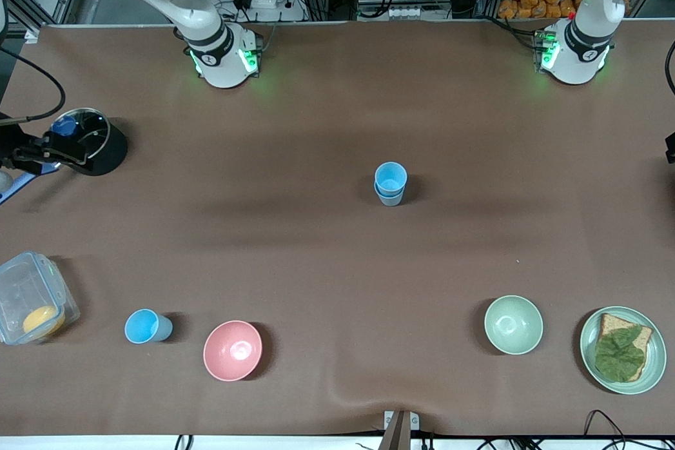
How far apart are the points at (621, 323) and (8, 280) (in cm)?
151.7
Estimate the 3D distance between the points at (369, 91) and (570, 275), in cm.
75.4
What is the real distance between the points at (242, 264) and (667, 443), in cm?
107.5
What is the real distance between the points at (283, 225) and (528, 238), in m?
0.64
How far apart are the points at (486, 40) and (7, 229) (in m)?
1.45
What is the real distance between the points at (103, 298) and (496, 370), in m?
0.99
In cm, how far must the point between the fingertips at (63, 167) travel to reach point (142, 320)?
43.4
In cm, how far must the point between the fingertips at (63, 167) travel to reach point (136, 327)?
44.6
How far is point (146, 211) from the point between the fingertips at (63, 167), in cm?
45.3
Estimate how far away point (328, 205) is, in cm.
114.2
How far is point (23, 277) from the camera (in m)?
1.08
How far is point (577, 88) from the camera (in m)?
1.25
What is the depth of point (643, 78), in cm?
126.4
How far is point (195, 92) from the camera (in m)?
1.28
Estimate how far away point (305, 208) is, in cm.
114.1
